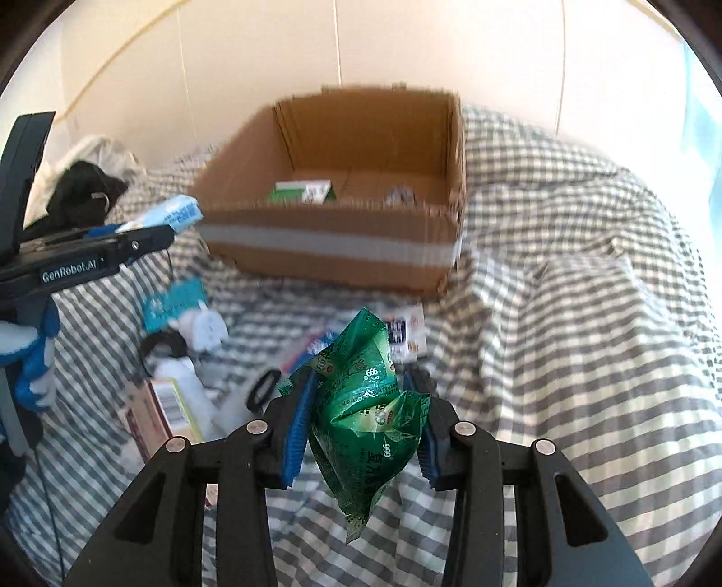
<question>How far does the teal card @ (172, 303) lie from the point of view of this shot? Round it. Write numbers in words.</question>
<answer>thirty-one centimetres</answer>
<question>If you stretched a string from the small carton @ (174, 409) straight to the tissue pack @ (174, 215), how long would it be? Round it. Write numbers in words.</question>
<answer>fourteen centimetres</answer>
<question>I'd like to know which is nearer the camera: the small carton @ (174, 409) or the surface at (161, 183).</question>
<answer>the small carton @ (174, 409)</answer>
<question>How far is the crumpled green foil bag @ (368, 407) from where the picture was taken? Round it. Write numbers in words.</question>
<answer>nine centimetres</answer>
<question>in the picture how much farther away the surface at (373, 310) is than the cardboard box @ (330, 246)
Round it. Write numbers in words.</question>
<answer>five centimetres</answer>
